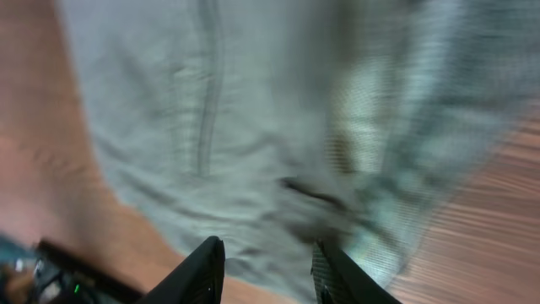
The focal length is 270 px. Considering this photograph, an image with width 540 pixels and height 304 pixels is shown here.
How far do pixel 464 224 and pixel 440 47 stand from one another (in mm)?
112

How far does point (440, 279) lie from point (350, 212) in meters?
0.08

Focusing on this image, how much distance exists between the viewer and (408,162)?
0.574 feet

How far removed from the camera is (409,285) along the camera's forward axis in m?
0.21

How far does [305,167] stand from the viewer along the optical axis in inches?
8.21

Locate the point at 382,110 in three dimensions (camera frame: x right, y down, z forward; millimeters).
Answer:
(72, -25, 170)

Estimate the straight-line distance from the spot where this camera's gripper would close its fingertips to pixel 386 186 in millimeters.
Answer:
124

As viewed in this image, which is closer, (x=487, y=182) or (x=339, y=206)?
(x=487, y=182)

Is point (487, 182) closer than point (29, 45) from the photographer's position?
Yes

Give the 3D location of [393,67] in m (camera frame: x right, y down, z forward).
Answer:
(0.073, -0.048, 0.158)

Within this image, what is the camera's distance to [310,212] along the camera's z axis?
223 millimetres

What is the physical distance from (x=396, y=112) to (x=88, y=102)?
0.30 meters

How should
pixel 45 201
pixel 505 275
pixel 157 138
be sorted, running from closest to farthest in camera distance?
pixel 505 275 → pixel 157 138 → pixel 45 201

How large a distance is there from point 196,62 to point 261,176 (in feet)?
0.34

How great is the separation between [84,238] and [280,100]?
41.7cm

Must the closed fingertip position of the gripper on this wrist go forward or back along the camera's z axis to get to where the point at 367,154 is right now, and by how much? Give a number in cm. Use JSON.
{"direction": "forward", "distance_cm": 9.0}

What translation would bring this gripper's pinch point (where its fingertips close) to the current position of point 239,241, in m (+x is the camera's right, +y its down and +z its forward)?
(-0.028, 0.056, 0.180)

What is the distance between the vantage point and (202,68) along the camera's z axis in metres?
0.21

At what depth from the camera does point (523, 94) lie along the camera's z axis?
0.454 ft

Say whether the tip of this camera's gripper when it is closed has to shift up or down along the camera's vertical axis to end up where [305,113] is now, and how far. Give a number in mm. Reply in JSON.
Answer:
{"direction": "up", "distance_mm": 61}

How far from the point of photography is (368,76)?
166 millimetres

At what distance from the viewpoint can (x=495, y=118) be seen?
147mm

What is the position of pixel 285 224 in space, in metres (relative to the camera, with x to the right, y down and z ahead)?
(0.016, 0.064, 0.238)

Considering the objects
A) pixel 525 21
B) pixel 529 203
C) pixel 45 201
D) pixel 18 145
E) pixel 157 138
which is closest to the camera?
pixel 525 21

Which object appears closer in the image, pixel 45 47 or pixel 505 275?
pixel 505 275

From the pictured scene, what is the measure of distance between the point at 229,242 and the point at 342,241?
0.12 m

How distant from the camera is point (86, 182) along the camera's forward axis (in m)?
0.36
